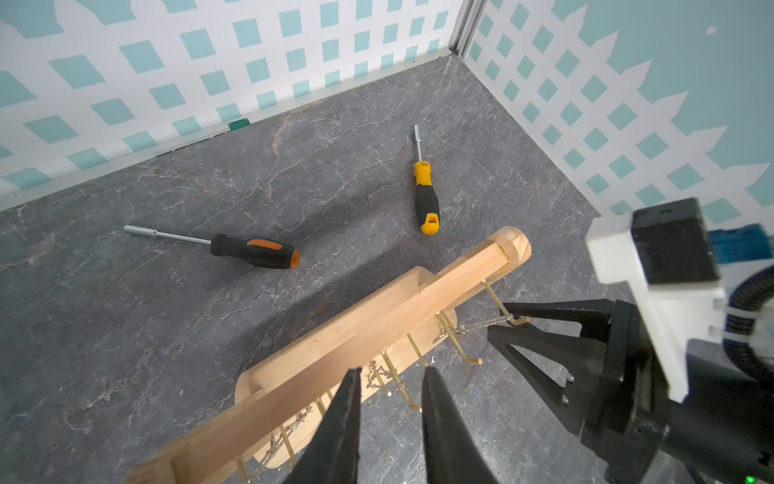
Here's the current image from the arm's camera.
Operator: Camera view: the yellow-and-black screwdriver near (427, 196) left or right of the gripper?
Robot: right
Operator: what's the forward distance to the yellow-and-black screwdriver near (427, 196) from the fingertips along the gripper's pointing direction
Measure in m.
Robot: 0.303 m
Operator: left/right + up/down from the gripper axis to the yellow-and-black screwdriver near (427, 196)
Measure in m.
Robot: right 0.052 m / down 0.040 m
